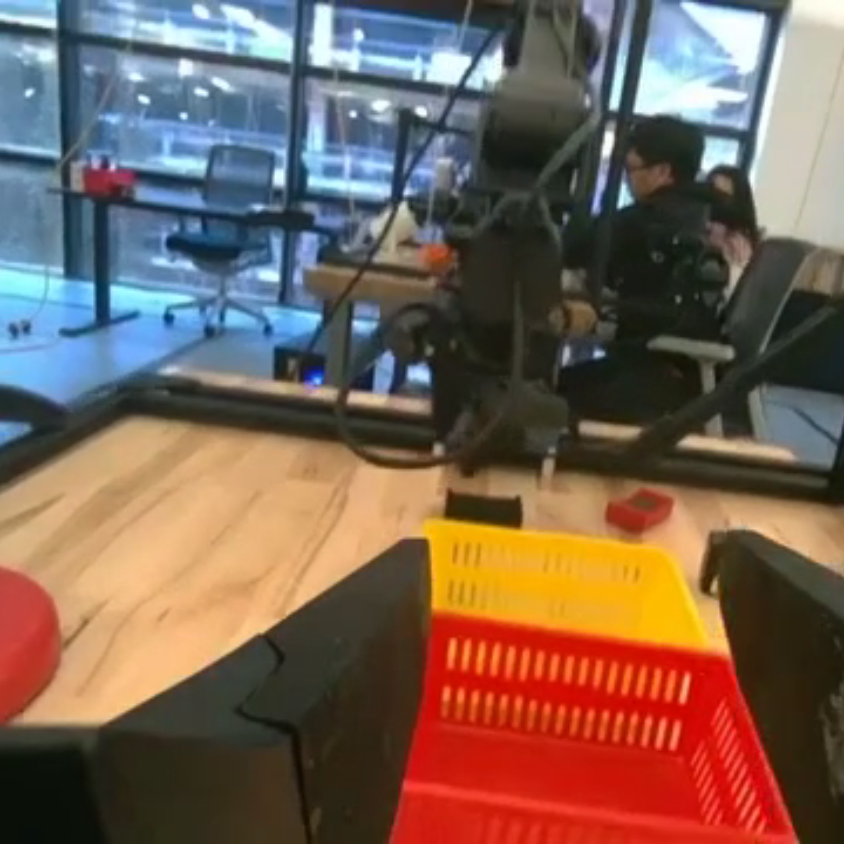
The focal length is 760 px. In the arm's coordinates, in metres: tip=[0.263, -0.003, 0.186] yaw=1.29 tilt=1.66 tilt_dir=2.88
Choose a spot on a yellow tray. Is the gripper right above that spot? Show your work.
Yellow tray: at (582, 584)
Spot straight below the gripper: below the picture
Offset right in the picture ≈ 0.052 m
Offset up in the picture ≈ 0.330 m
Picture right, in the arm's axes = (cos(yaw), sin(yaw)) = (cos(1.29), sin(1.29)) = (0.277, 0.961)
Picture up, in the arm's axes = (-sin(yaw), cos(yaw)) = (-0.961, 0.277)
Move = offset right × picture right + offset up × picture up = 0.052 × (0.277, 0.961) + 0.330 × (-0.961, 0.277) = (-0.303, 0.141) m
Goal = tip + move = (0.263, -0.003) + (-0.303, 0.141) = (-0.040, 0.138) m
Length of the move = √((-0.303)² + 0.141²) = 0.334 m
Lined up (within 0.02 m)? 0.334 ≥ 0.02, so no
